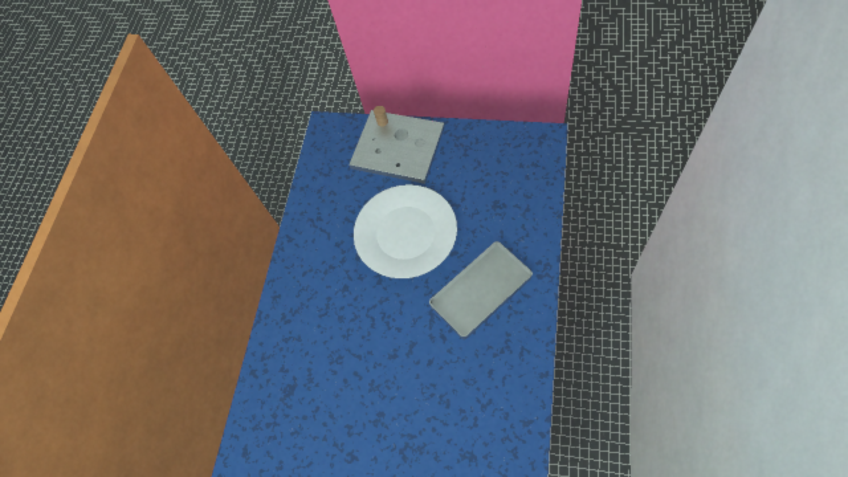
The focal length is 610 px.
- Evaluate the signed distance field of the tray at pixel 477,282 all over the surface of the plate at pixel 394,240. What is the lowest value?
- 3.6 centimeters
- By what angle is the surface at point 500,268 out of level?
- 0°
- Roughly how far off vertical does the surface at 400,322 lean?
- 90°
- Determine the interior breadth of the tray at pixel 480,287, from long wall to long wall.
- 8.2 centimeters
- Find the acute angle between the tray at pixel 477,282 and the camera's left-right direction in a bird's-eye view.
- 42°
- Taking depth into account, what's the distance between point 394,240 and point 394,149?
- 18.5 centimeters
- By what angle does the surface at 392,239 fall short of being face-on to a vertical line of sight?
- 0°
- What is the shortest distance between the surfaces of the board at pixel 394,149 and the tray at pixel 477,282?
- 17.8 centimeters
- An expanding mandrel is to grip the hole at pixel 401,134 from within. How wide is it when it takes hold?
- 2.7 centimeters
